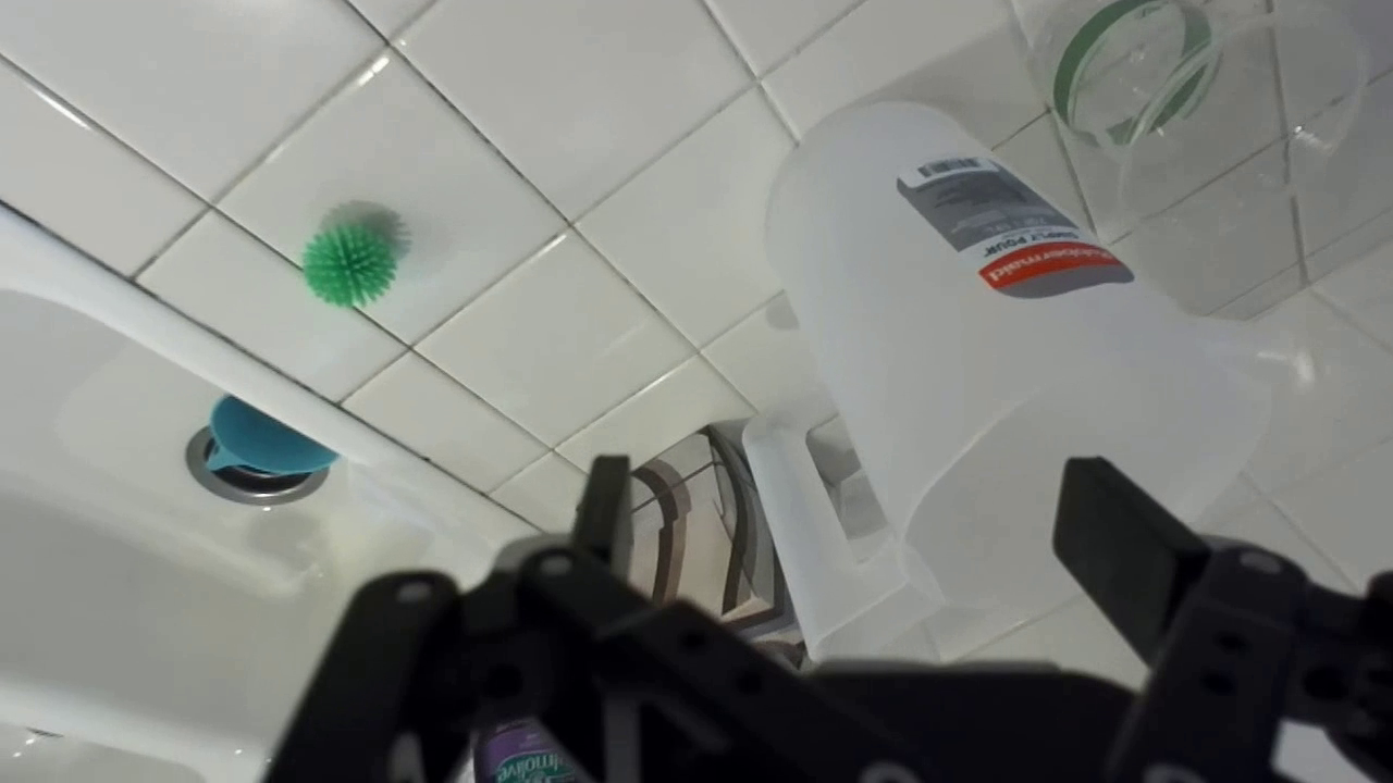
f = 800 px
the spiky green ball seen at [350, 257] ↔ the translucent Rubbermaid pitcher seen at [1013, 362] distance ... 10.9 inches
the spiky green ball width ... 1.5 inches
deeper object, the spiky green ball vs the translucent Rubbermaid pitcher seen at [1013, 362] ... the spiky green ball
